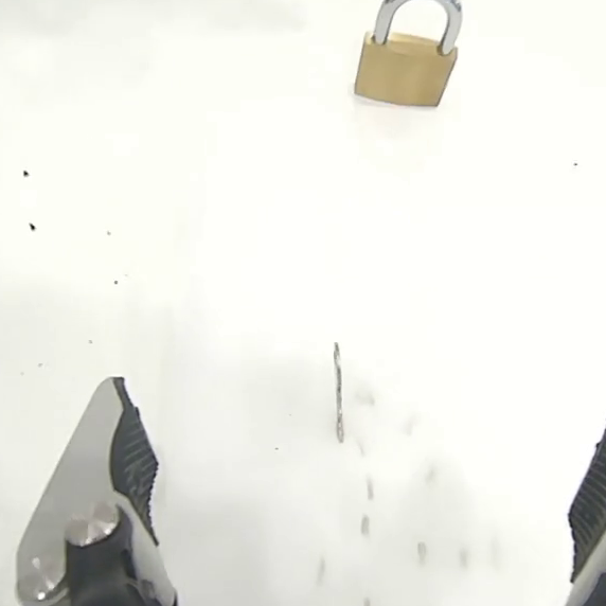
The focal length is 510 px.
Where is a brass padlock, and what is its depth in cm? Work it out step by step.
Position in the image: (400, 67)
Opposite edges: (371, 33), (457, 50)
Apparent size = sqrt((457 - 371)^2 + (50 - 33)^2) = 88 px
True size: about 4.2 cm
Distance from the camera = focal length * true size / apparent size = 510 * 4.2 / 88 = 24.3 cm
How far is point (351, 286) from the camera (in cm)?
23.0
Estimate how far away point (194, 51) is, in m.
0.258
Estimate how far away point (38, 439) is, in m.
0.198
